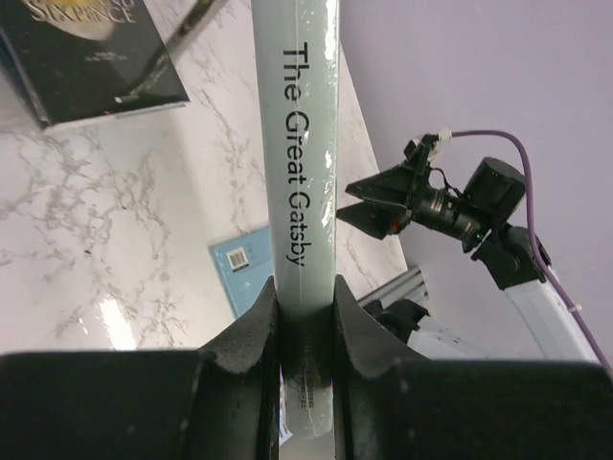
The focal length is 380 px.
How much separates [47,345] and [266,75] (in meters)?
0.46

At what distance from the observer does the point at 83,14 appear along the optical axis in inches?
14.77

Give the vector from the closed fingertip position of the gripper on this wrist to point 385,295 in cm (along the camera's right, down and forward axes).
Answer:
(16.9, 12.7, 70.7)

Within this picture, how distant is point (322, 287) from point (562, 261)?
2.699 feet

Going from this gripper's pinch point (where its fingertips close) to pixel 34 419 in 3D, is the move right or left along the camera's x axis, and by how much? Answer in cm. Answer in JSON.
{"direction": "left", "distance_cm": 2.1}

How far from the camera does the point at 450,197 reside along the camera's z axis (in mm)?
520

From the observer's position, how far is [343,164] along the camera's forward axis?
0.84 meters

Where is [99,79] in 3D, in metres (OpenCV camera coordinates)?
(-0.215, -0.154, 0.375)

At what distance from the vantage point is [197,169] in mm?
583

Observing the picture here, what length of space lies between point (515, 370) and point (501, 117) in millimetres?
860

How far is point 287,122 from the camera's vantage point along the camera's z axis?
8.7 cm

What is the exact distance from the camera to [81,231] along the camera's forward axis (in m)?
0.46

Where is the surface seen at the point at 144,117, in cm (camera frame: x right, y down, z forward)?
(-24.2, -16.5, 53.7)

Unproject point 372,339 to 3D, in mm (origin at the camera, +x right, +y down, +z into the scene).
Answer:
(13, 24, 83)

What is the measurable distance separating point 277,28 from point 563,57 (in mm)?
808

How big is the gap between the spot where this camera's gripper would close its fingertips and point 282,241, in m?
0.05

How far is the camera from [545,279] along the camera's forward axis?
1.575 ft

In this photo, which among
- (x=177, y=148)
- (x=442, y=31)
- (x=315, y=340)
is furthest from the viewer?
(x=442, y=31)

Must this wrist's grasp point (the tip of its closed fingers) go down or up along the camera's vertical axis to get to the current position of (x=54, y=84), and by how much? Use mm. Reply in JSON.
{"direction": "up", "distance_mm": 155}

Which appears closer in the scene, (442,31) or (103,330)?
(103,330)

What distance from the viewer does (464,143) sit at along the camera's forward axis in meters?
0.83

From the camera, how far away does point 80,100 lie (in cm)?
36.0

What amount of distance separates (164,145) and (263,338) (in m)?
0.53

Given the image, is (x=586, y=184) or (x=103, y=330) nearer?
(x=103, y=330)

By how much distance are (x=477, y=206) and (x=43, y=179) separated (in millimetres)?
541

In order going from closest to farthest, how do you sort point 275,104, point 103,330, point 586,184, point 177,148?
point 275,104 < point 103,330 < point 177,148 < point 586,184

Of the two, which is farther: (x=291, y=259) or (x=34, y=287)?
(x=34, y=287)
